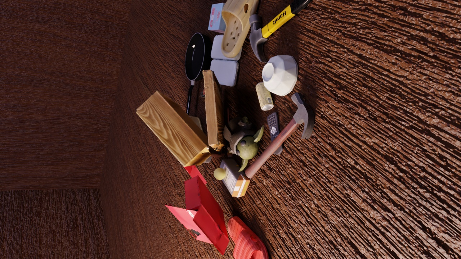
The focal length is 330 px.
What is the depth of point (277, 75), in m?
0.895
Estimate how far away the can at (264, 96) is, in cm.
98.7
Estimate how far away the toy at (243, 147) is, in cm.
104.8
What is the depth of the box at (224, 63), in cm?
123.1
